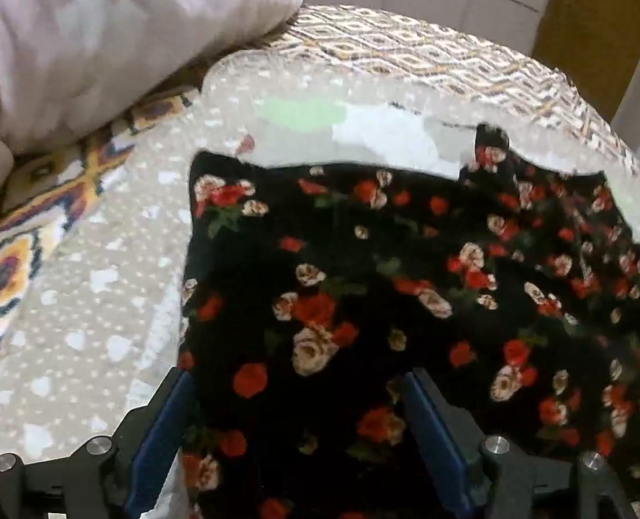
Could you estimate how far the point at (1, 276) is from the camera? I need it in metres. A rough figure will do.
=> 0.17 metres
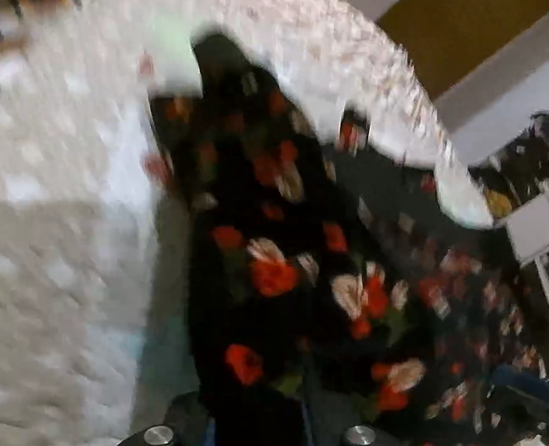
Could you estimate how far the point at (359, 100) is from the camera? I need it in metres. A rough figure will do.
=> 0.56 metres
